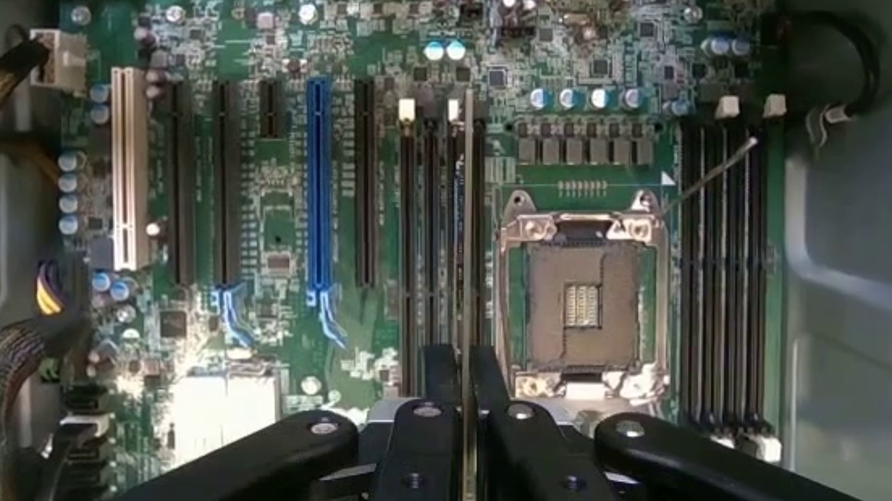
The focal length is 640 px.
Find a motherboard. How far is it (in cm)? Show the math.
Pixel: (323, 181)
Edges: (63, 235), (781, 177)
Size in the image = √((781 − 63)² + (235 − 177)²) = 720 px
Actual size ≈ 32.3 cm
Depth = focal length × actual size / size in the image = 640 × 32.3 / 720 = 28.7 cm
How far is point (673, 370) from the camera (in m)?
0.286
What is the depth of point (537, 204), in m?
0.283
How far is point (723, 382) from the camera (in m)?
0.286
